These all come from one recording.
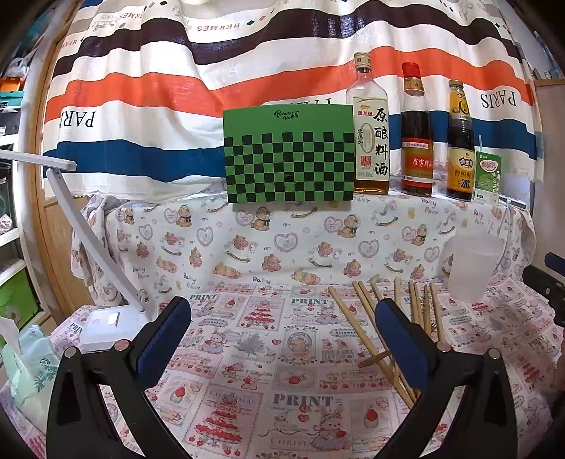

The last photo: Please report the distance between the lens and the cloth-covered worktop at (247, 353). 8in
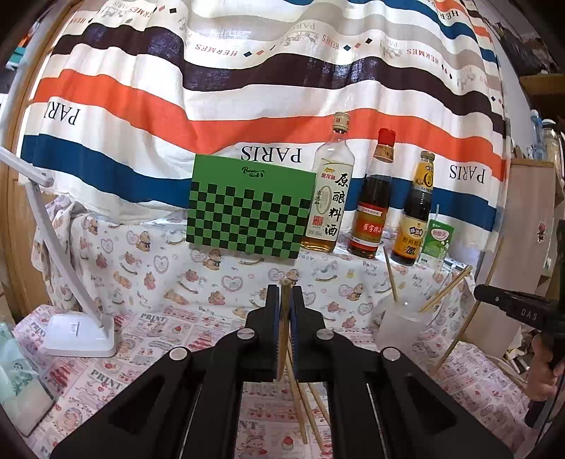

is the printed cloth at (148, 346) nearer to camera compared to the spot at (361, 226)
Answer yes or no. yes
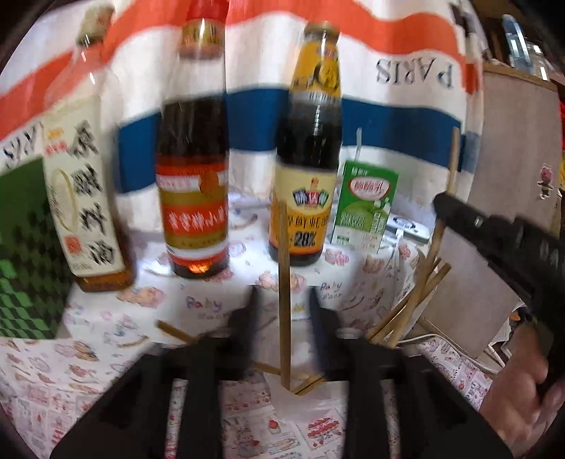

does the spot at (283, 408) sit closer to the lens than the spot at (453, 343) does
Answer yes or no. yes
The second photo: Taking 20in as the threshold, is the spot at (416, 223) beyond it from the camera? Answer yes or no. no
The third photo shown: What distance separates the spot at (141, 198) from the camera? 6in
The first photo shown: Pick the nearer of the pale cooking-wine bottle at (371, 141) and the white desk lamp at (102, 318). the white desk lamp
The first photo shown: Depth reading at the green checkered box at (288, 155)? 10in
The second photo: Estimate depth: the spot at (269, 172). 11in
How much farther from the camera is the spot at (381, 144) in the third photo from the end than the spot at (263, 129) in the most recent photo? 5in
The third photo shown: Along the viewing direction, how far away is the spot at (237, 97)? 6in
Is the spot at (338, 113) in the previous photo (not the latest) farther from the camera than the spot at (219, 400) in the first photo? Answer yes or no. yes
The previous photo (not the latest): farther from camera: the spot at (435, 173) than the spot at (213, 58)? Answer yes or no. yes
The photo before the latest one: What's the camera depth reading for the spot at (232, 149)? 15in
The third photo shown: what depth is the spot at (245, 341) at 3in
